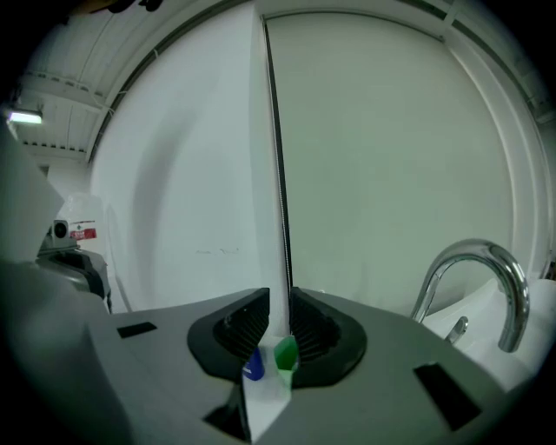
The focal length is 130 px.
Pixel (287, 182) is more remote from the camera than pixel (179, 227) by 8.0 cm.
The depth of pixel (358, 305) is 6.9 cm.
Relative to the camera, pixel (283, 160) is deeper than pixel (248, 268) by 12.3 cm.
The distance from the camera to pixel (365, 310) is 6.1 cm.
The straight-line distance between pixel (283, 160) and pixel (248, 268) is 29.6 cm.
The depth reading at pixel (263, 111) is 28.8 cm.
